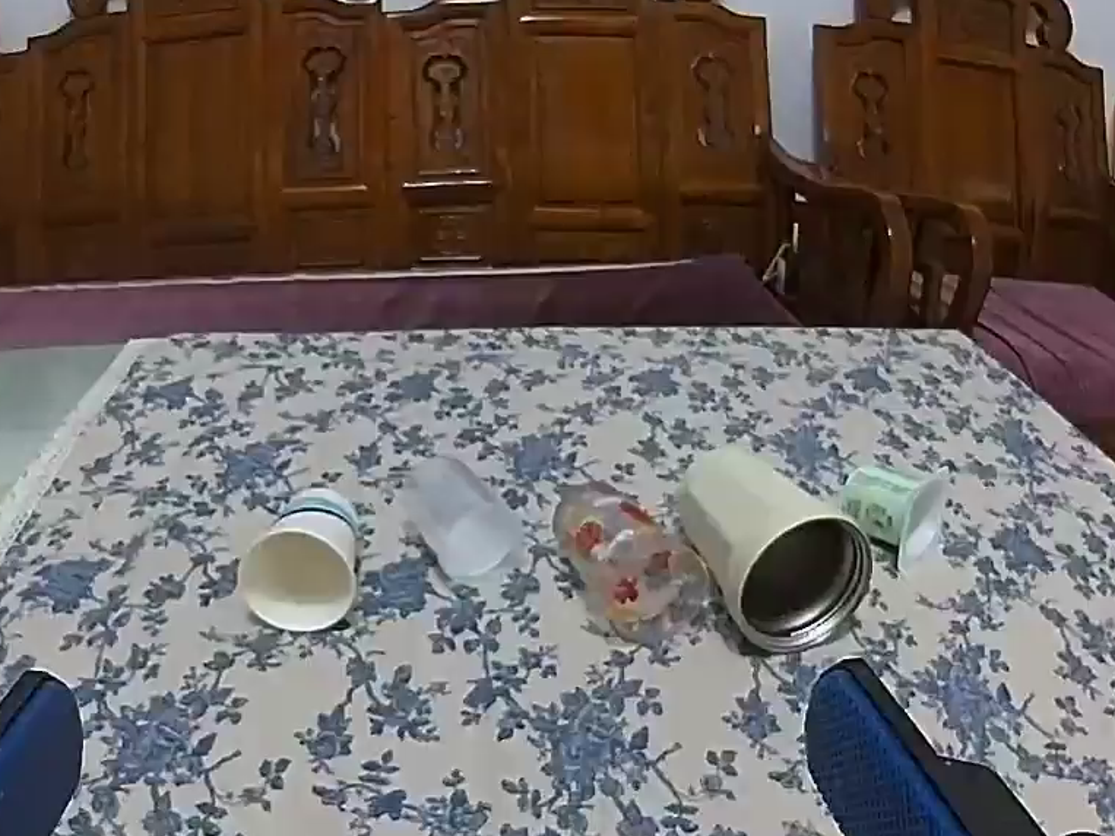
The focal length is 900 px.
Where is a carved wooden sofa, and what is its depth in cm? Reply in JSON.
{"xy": [301, 130], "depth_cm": 156.6}
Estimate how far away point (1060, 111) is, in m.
1.460
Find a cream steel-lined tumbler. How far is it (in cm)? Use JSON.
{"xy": [776, 547], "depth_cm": 50.5}
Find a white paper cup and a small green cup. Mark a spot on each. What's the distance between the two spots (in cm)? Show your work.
White paper cup: pixel (304, 557), depth: about 52.5 cm
Small green cup: pixel (896, 513), depth: about 56.1 cm
Difference across the image: about 39.4 cm
Depth difference = 56.1 - 52.5 = 3.6 cm
Total distance = sqrt(difference across the image^2 + depth difference^2) = sqrt(39.4^2 + 3.6^2) = 39.6 cm
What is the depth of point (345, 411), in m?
0.812
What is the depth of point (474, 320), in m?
1.327
